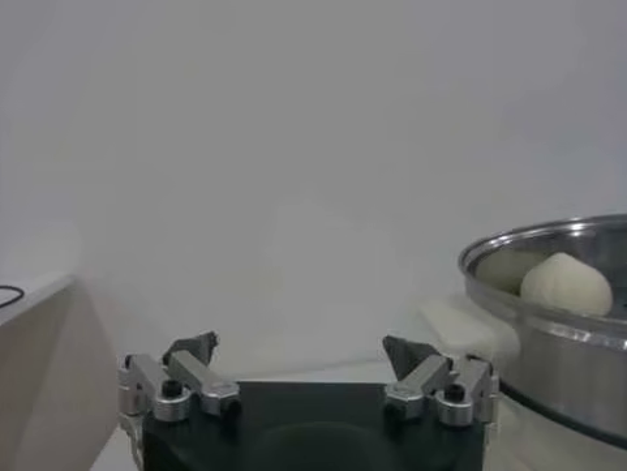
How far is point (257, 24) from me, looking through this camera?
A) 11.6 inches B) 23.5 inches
B) 23.5 inches
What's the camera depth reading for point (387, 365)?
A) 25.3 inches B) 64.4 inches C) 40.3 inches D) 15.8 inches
A) 25.3 inches
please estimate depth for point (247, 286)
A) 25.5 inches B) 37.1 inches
A) 25.5 inches
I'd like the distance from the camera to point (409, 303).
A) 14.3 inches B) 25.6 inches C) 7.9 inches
B) 25.6 inches
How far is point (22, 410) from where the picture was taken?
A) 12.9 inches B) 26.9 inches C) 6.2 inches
B) 26.9 inches
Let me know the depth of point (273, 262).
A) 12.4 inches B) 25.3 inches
B) 25.3 inches
